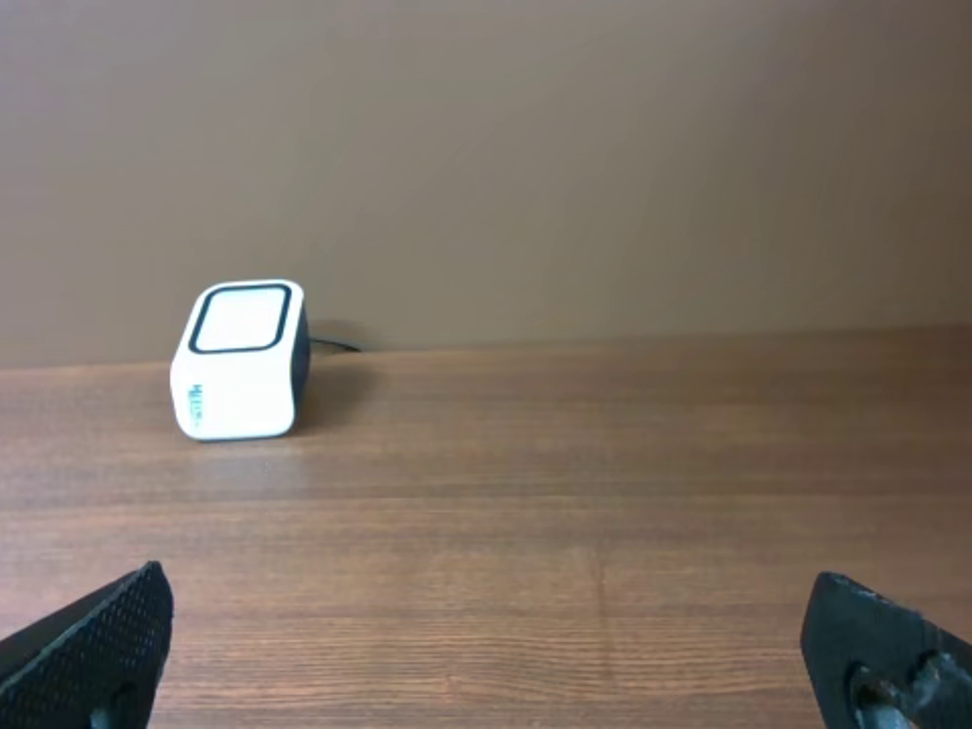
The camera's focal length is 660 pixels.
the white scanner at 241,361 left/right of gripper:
Left
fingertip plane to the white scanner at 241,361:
36 centimeters
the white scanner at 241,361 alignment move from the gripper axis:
Left: 18 centimeters; down: 13 centimeters
